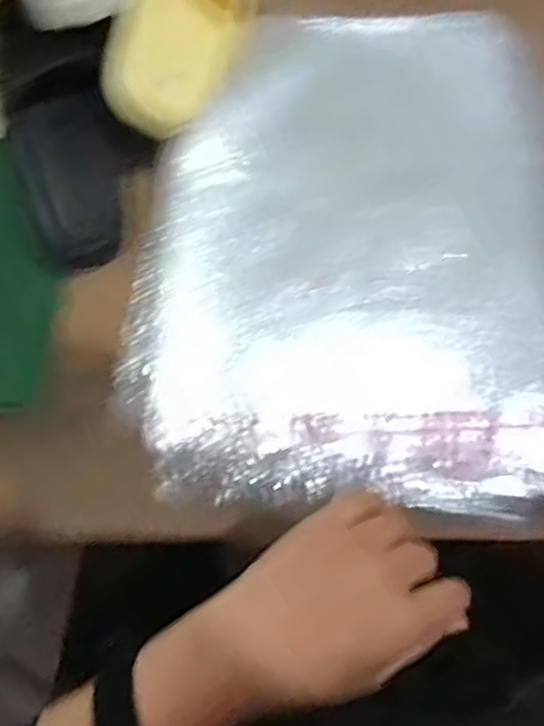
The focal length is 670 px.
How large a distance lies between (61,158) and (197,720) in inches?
17.22

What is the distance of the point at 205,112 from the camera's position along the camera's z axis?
21.31 inches

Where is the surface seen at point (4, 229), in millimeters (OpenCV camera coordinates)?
(-223, -111, 545)

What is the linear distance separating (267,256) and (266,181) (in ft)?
0.22

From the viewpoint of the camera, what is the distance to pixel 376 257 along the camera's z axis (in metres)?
0.56

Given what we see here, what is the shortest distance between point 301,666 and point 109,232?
0.36m

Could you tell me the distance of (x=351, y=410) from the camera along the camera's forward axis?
518mm

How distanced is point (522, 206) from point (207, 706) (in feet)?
1.52

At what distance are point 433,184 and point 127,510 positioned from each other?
0.37 m

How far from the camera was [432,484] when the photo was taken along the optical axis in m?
0.51

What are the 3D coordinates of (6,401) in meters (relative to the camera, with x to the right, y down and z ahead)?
(-0.215, 0.030, 0.545)

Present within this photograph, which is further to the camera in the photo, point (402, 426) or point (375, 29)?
point (375, 29)

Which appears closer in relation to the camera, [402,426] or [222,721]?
[222,721]

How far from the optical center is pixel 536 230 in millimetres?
570

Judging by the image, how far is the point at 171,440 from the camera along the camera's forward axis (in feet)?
1.69

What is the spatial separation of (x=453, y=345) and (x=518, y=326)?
55 mm

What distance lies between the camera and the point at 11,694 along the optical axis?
1.05m

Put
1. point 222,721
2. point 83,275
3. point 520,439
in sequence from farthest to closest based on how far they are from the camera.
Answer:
point 83,275, point 520,439, point 222,721

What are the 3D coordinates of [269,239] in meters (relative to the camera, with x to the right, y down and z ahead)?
(-0.002, -0.103, 0.550)

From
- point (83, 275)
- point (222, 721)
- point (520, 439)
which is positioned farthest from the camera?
point (83, 275)

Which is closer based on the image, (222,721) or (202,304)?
(222,721)

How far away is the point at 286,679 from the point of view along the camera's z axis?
12.75 inches

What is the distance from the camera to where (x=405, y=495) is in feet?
1.69
